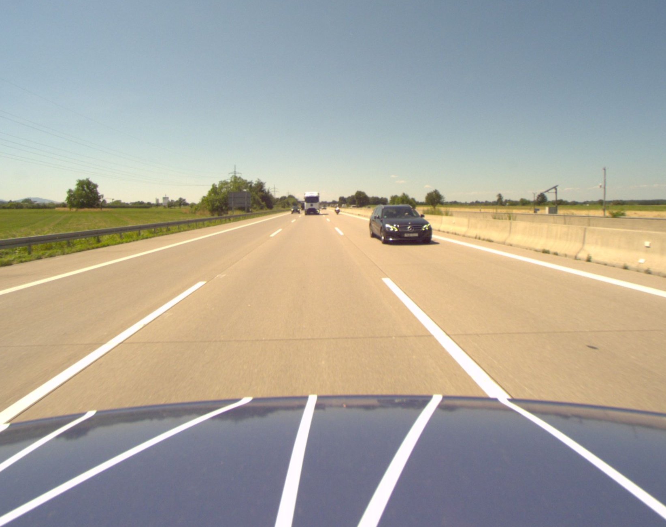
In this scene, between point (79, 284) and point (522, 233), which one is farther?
point (522, 233)

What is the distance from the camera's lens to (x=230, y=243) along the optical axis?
1690 cm

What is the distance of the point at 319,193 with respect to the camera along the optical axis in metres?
67.3

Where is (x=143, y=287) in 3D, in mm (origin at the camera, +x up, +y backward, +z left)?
(-494, -7936, 4143)

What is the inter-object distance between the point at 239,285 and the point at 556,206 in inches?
1824

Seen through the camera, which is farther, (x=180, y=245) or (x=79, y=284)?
(x=180, y=245)

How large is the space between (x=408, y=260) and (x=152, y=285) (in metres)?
6.63

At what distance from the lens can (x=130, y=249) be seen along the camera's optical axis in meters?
15.1

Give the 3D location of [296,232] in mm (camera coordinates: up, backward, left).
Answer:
(1891, -22024, 2242)

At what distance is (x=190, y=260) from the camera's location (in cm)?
1181

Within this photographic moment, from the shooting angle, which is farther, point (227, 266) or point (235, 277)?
point (227, 266)

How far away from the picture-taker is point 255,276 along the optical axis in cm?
886

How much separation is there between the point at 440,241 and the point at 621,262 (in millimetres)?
7395

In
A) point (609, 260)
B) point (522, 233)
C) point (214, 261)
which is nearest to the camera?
point (609, 260)

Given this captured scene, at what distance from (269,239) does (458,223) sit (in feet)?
30.0

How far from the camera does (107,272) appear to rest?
9.88 metres

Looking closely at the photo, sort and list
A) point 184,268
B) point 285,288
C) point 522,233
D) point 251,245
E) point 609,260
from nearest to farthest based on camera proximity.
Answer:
point 285,288 < point 609,260 < point 184,268 < point 522,233 < point 251,245

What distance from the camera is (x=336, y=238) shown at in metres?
17.6

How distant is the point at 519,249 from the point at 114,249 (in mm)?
15912

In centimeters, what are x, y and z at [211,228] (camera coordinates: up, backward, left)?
(294, -2967, 1009)

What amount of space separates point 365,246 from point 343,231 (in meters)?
7.95

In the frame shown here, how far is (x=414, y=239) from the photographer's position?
16491 mm

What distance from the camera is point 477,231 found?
1561cm
